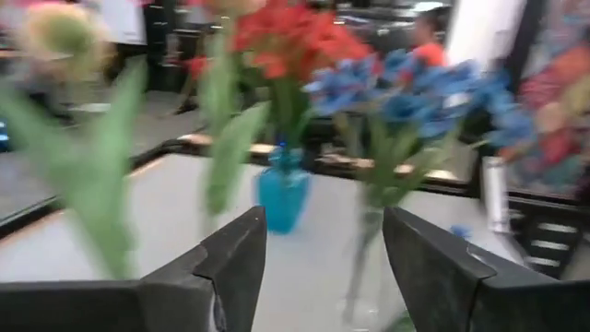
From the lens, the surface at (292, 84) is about 13.2 inches away.
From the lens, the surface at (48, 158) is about 4.9 inches away.
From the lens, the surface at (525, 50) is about 20.6 inches away.
